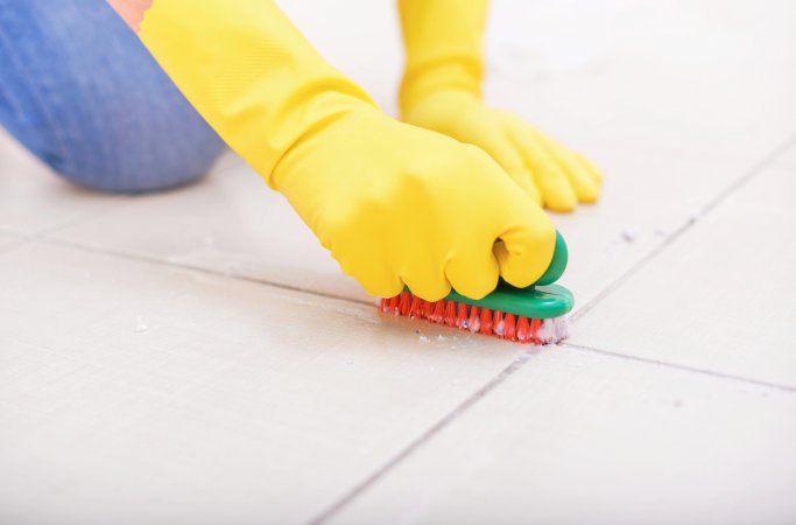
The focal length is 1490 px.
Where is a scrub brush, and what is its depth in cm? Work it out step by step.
Location: (500, 307)
Opposite edges: (384, 312), (572, 302)
Size in the image = √((572 − 384)² + (312 − 302)²) = 188 px
Actual size ≈ 12.5 cm
Distance from the camera = focal length × actual size ÷ size in the image = 1490 × 12.5 ÷ 188 = 99.1 cm
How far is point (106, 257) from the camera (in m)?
1.168
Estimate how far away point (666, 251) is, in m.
1.128
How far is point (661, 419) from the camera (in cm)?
90.1
